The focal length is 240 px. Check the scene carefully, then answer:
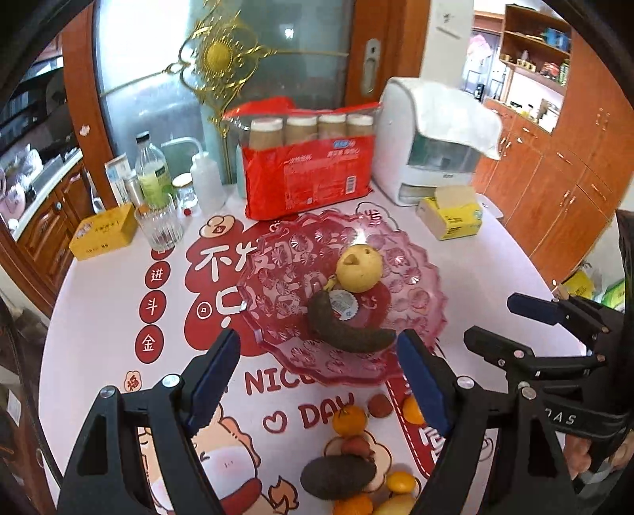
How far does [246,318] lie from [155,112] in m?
0.528

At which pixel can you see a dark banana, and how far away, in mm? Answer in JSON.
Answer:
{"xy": [344, 329], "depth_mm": 290}

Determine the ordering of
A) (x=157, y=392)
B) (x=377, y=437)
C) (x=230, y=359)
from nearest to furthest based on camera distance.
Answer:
(x=157, y=392)
(x=230, y=359)
(x=377, y=437)

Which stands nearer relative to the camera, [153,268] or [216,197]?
[153,268]

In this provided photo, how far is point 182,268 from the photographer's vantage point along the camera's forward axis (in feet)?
1.264

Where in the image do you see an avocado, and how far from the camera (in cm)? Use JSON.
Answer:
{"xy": [337, 475], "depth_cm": 17.5}

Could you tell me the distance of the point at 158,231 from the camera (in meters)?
0.386

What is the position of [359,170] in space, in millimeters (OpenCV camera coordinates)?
(93, -209, 483)

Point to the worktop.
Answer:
(102, 317)

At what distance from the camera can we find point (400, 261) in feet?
1.207

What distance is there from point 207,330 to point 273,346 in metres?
0.132

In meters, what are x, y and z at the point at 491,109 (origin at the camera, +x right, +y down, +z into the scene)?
(1.481, -1.339, 1.305)

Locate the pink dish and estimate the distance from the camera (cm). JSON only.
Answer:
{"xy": [428, 302], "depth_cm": 30.7}

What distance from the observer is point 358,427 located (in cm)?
22.5

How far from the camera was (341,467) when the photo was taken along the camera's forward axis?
0.183 meters

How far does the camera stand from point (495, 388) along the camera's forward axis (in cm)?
27.1

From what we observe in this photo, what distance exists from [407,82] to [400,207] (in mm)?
289

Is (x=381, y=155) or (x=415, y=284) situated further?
(x=381, y=155)

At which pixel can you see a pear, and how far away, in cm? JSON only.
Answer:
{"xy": [359, 269], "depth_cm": 33.2}

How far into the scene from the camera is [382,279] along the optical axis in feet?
1.241

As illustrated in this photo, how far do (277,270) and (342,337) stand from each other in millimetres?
138

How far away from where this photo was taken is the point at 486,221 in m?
0.544
